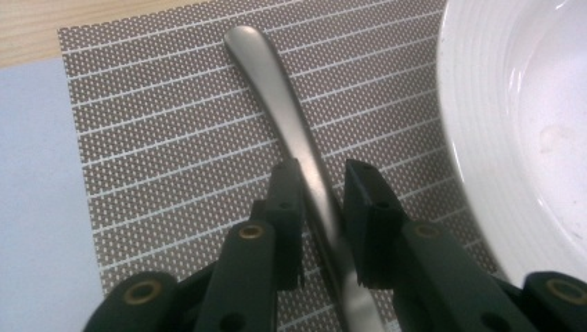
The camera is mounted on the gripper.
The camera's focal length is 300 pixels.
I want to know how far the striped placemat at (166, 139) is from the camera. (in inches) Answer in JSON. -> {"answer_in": 4.5}
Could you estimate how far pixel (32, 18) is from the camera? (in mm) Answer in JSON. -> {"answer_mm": 124}
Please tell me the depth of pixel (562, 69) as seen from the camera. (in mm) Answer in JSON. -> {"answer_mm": 126}
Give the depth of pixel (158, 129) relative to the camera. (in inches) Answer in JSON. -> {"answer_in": 4.5}
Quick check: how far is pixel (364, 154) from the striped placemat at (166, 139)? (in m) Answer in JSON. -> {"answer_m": 0.077}
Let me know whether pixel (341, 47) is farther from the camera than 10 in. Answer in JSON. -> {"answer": false}
